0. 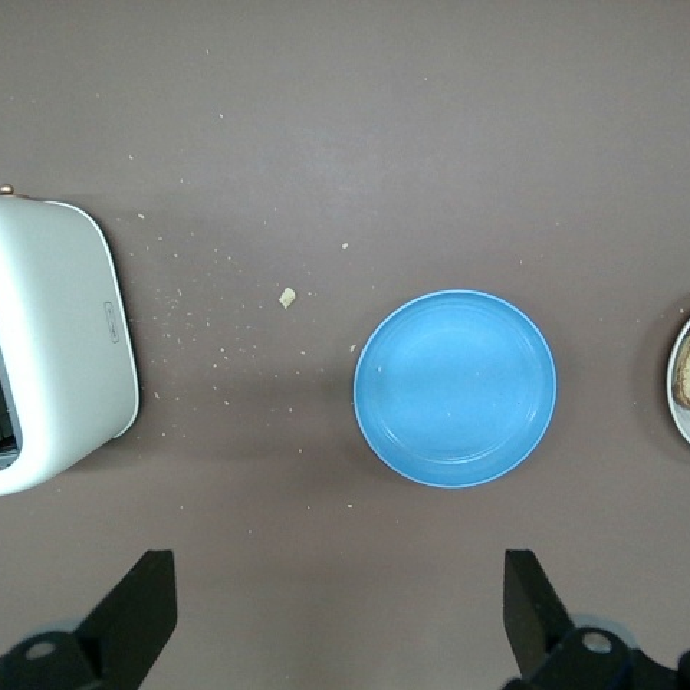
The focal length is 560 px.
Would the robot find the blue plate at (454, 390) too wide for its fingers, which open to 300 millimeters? no
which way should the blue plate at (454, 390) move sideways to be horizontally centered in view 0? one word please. left
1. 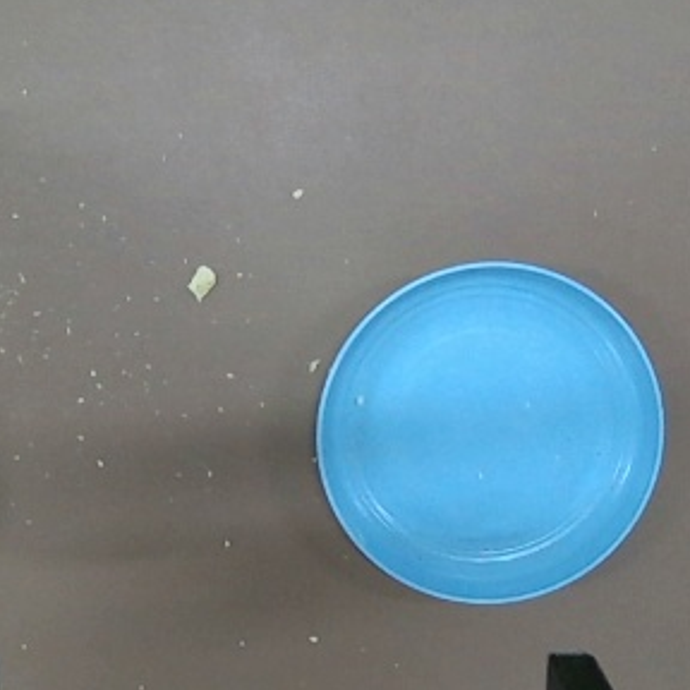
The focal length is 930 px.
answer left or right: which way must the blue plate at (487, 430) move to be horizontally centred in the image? left
